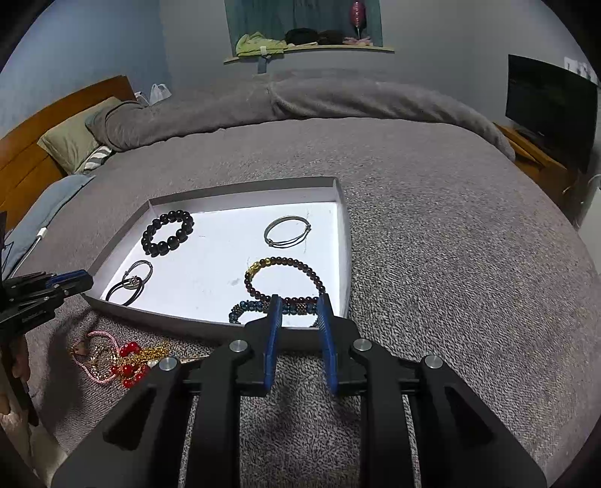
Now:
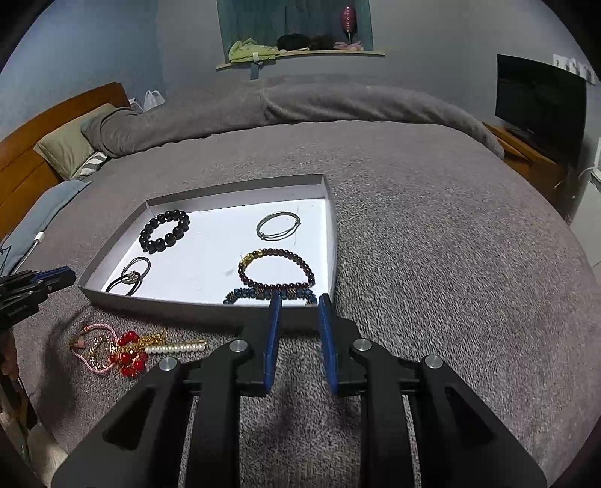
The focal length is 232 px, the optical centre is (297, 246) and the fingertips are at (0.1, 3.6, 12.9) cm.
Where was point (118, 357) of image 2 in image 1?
[119, 368]
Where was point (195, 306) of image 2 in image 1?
[199, 322]
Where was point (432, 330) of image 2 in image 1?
[445, 350]
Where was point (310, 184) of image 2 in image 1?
[322, 187]
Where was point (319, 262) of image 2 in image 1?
[331, 273]
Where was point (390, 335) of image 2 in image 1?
[403, 356]
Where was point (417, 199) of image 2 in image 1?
[432, 205]
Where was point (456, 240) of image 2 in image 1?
[471, 252]
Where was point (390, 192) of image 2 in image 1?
[404, 197]
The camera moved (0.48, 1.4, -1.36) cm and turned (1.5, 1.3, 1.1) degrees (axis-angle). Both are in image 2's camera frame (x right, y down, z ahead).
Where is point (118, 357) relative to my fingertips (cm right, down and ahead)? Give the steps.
In image 1: (119, 368)
Lens distortion: too large to triangulate
Depth by eye ≈ 14.1 cm
Right of the camera ≈ -16.0 cm
Down from the camera ≈ 9.9 cm
From the fingertips = (right, down, depth) - fingertips = (-16.0, 9.9, 14.1) - (0.1, 3.6, 12.9) = (-16.1, 6.3, 1.2) cm
Between the fingers? no
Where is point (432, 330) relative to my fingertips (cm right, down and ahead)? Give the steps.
In image 1: (445, 350)
Lens distortion: too large to triangulate
Depth by eye ≈ 14.8 cm
Right of the camera ≈ 10.4 cm
Down from the camera ≈ 6.5 cm
From the fingertips = (right, down, depth) - fingertips = (10.4, 6.5, 14.8) - (0.1, 3.6, 12.9) = (10.3, 2.9, 1.9) cm
Between the fingers? no
